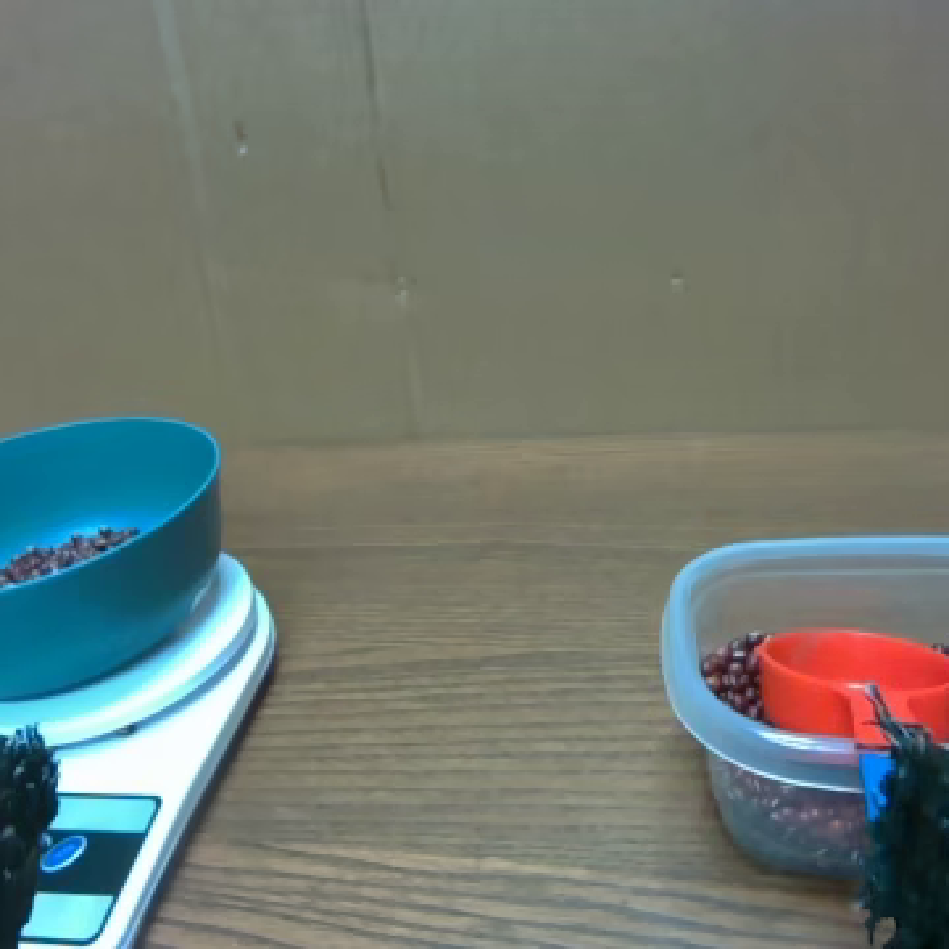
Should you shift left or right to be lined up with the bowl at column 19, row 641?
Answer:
left
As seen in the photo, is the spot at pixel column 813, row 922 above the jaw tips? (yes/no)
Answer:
no
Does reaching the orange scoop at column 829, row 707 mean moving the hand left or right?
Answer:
right
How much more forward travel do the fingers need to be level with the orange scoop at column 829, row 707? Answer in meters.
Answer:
0.141 m
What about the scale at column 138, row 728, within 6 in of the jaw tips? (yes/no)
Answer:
no
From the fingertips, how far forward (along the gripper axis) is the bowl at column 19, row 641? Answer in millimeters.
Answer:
189 mm
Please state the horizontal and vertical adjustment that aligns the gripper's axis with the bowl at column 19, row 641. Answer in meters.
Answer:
left: 0.170 m, down: 0.119 m
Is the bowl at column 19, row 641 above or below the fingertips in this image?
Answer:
above
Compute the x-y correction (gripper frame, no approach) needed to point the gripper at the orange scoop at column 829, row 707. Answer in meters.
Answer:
right: 0.111 m, down: 0.107 m
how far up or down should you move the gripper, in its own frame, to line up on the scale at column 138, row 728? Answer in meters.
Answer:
down: 0.169 m
